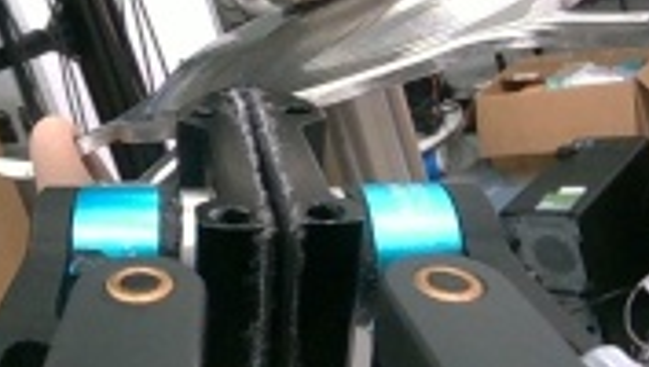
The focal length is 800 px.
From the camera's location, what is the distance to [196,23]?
8.016 ft

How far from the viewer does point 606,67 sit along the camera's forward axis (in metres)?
2.66

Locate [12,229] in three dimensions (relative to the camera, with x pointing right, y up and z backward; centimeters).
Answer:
(-81.4, -12.5, -199.5)

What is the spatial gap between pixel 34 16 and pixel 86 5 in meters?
0.23

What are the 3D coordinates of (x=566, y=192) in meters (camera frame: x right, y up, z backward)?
(0.472, -0.014, -1.738)

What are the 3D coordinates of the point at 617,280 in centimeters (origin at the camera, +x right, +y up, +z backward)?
(55.7, -18.5, -172.0)

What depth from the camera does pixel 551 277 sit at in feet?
5.63

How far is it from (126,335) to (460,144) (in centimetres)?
319.0

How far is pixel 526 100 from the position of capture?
2.67 meters

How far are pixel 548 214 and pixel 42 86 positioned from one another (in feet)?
3.30

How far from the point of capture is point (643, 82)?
2.48 metres

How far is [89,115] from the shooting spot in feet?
4.78

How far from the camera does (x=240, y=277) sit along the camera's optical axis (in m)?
0.08

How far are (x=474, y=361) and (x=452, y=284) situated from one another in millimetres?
12

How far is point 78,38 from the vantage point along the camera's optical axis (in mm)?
1378

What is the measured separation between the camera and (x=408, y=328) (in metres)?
0.07
